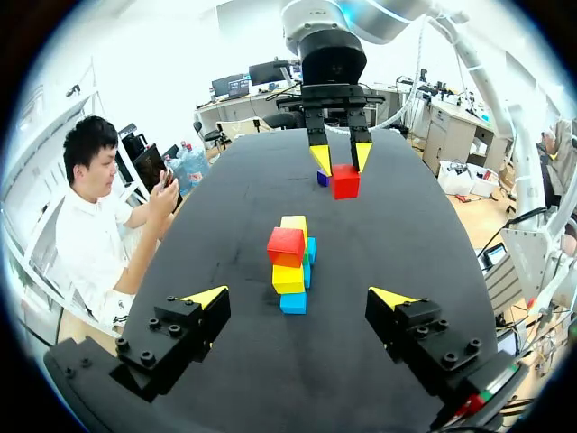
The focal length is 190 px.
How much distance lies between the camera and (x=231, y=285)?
0.282m

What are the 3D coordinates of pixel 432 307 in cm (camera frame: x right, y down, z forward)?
(5.9, 3.8, 6.1)

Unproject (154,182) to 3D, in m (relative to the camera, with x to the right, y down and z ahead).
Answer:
(-1.354, -0.360, 1.403)

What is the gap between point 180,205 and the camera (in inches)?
68.17

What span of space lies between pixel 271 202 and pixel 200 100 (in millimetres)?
3051

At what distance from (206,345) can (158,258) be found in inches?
14.74

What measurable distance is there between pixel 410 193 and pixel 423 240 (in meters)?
0.138

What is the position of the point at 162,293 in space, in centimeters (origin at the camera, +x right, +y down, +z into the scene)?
(-25.3, 13.7, 27.2)

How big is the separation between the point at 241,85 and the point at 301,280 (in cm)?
290.7

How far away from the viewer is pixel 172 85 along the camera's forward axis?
1.692m

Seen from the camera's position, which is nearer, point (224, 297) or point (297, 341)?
point (224, 297)

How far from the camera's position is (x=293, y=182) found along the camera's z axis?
0.452 meters

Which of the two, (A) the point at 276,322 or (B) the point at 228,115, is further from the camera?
(B) the point at 228,115

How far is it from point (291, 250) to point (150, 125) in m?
2.485

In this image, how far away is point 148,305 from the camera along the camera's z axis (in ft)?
0.829

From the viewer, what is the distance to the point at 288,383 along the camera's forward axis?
0.173 meters

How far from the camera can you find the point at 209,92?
7.634 ft

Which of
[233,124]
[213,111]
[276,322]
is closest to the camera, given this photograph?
[276,322]

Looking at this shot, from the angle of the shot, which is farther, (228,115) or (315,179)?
(228,115)

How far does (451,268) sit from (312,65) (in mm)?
367

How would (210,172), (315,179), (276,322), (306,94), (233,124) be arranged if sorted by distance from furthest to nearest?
(233,124) → (210,172) → (315,179) → (276,322) → (306,94)

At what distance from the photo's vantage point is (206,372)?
0.596 ft

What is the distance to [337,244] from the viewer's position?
12.50 inches
